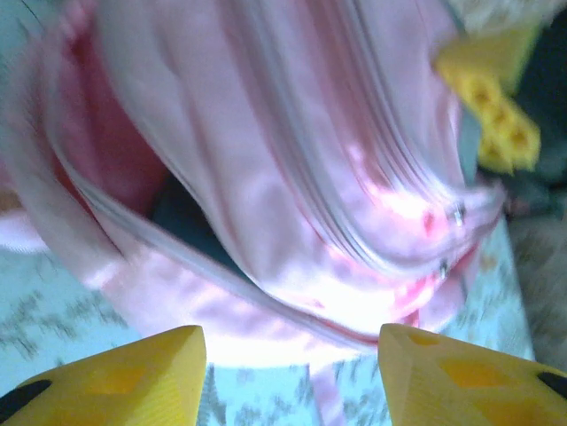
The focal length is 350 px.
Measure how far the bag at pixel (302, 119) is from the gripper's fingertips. Approximately 93 millimeters.
